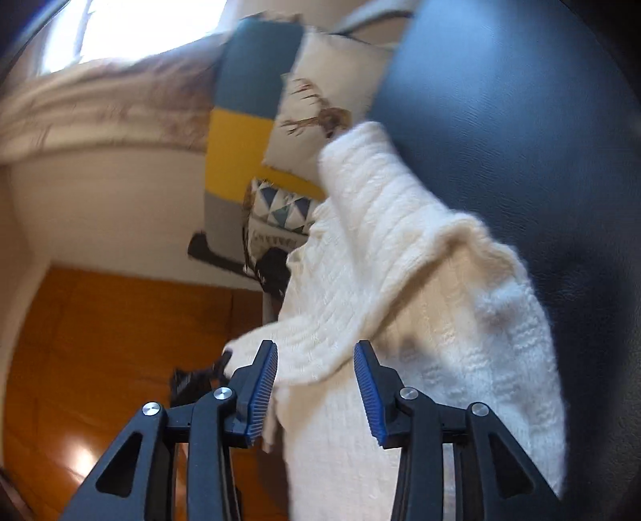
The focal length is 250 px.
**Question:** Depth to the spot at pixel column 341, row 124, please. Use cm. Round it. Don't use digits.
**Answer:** Fifty-five centimetres.

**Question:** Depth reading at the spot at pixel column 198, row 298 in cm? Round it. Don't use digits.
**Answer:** One hundred forty-seven centimetres.

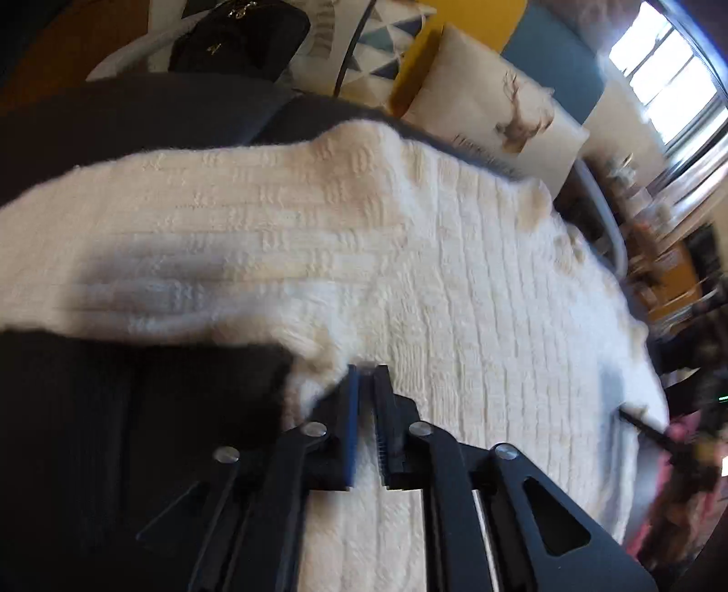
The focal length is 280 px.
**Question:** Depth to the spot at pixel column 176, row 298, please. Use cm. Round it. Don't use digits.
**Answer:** Eleven centimetres.

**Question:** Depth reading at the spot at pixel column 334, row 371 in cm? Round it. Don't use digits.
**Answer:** Eleven centimetres.

